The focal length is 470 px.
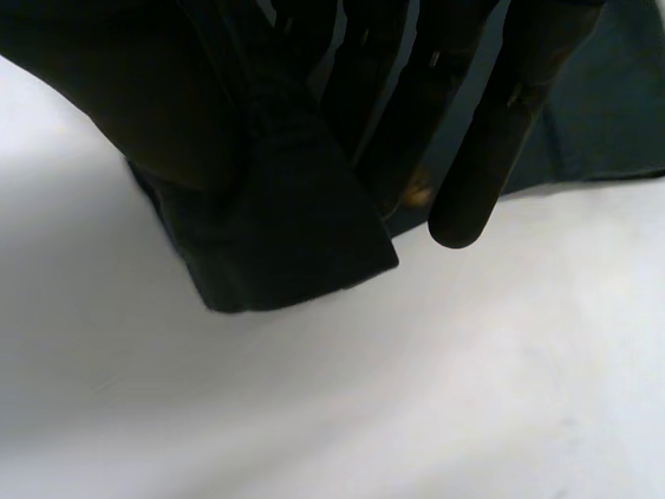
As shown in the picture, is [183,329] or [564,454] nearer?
[183,329]

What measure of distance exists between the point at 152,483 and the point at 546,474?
183 millimetres

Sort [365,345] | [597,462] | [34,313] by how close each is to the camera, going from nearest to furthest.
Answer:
[34,313], [365,345], [597,462]

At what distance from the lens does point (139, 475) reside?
0.178 metres

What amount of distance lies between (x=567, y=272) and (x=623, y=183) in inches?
3.47

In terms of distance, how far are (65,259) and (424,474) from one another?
0.574ft

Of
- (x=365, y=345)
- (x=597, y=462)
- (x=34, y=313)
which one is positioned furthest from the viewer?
(x=597, y=462)

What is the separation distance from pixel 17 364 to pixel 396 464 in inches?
6.17

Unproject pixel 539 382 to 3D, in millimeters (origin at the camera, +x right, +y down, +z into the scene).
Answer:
(105, 67, 242)

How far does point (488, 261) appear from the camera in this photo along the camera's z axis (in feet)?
0.790

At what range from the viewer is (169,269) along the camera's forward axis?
186 mm

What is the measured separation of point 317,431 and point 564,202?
19.3 centimetres

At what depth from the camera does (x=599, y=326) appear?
270 millimetres

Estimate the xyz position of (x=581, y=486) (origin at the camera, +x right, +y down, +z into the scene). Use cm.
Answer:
(12.5, 11.9, 24.1)

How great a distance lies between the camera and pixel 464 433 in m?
0.217

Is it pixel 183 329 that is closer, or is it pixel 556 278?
pixel 183 329

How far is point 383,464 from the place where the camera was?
0.202m

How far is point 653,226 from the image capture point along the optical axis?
31.2cm

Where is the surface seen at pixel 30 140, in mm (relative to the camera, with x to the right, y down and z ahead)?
(-118, -43, 174)

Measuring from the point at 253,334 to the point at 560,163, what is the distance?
20.4 centimetres

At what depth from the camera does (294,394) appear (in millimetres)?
197

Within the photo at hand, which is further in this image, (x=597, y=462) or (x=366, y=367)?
(x=597, y=462)

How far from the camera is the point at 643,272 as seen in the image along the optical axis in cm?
29.8
